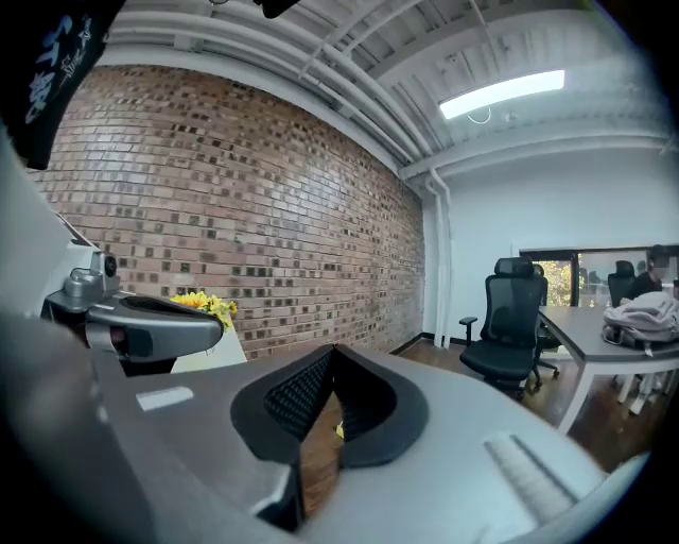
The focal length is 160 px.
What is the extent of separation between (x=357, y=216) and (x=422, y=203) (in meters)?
1.706

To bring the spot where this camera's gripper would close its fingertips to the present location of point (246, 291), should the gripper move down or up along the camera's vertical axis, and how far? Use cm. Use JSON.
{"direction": "down", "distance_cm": 7.1}

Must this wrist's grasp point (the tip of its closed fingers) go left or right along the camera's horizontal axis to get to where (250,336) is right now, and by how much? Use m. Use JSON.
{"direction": "left", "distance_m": 0.468}

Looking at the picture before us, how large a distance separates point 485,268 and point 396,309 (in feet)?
4.224

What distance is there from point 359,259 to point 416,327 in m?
1.533

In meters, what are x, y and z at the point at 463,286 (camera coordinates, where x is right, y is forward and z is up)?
(1.637, 1.792, -0.238)

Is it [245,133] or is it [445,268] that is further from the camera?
[445,268]

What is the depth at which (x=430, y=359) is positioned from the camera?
155.1cm

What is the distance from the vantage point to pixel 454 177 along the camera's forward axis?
1.875m

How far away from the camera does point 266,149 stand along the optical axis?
0.820 m

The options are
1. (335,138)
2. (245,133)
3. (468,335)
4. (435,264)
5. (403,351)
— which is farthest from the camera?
(435,264)

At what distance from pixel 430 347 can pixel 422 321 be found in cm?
48.0

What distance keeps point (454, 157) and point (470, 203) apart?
0.704 m

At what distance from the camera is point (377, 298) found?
58.54 inches

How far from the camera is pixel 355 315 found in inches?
51.01

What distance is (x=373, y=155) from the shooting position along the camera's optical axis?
5.048ft

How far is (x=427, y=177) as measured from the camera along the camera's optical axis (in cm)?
180.3

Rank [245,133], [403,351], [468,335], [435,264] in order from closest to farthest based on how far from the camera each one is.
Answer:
[245,133] → [468,335] → [403,351] → [435,264]

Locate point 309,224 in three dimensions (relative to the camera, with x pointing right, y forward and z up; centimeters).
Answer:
(-19.0, 102.7, 28.5)

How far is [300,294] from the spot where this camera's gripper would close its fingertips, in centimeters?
91.3

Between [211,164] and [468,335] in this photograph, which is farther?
[468,335]

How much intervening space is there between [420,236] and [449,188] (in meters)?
0.847

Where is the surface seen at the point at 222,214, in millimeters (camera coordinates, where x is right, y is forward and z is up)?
(-589, 692, 275)

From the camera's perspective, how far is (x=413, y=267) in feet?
6.604

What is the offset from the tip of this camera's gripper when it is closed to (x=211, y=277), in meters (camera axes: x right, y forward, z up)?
(-0.608, 0.558, 0.006)

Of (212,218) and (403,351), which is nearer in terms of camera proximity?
(212,218)

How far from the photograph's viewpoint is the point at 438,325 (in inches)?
73.90
